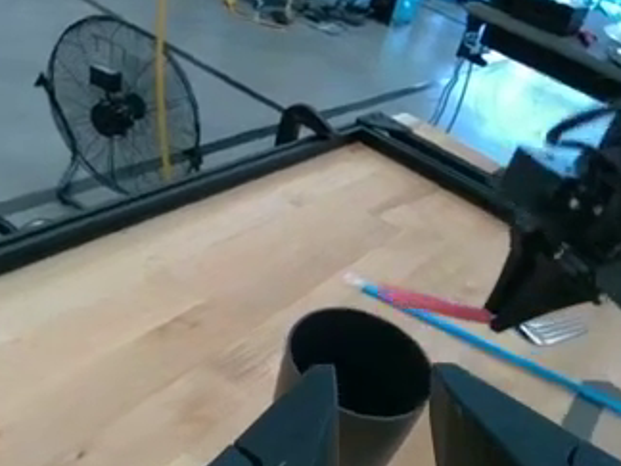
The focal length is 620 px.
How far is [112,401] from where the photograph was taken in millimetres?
402

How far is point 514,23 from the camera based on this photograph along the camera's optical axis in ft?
3.818

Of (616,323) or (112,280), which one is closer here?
(112,280)

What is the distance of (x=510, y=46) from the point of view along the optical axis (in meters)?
1.181

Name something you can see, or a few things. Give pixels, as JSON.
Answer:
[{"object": "red-handled utensil", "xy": [434, 305]}]

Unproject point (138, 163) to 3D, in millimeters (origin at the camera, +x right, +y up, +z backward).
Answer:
(-556, 221, -2043)

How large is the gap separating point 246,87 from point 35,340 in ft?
10.115

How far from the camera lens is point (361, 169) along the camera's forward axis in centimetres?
79.2

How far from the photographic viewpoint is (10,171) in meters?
2.159

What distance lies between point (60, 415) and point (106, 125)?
1713mm

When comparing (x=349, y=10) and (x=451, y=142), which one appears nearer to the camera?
(x=451, y=142)

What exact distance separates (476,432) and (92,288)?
1.478 ft

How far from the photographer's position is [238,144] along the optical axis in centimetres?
282.6

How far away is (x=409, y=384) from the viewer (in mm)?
321

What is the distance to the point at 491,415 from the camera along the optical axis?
0.266ft

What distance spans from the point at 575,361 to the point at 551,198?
0.250 meters

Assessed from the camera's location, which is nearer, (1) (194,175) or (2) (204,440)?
(2) (204,440)

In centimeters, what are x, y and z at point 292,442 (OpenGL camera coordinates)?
(-0.2, -2.5, -7.4)
